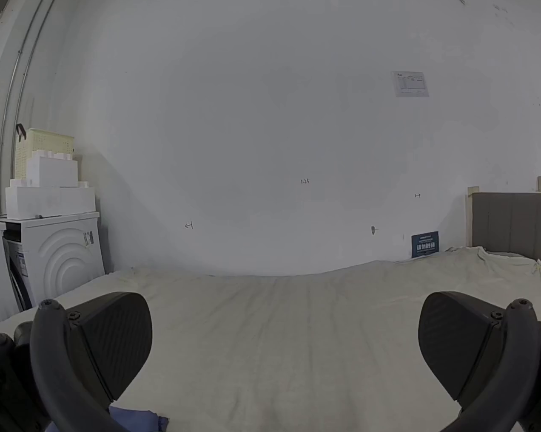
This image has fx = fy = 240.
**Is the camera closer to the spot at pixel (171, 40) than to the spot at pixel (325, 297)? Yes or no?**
no

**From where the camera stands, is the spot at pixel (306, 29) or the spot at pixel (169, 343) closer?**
the spot at pixel (169, 343)

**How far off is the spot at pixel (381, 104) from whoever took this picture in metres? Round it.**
1.10 meters

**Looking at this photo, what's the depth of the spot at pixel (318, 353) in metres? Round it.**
0.55 meters

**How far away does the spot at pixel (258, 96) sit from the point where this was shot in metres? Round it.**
1.17 meters

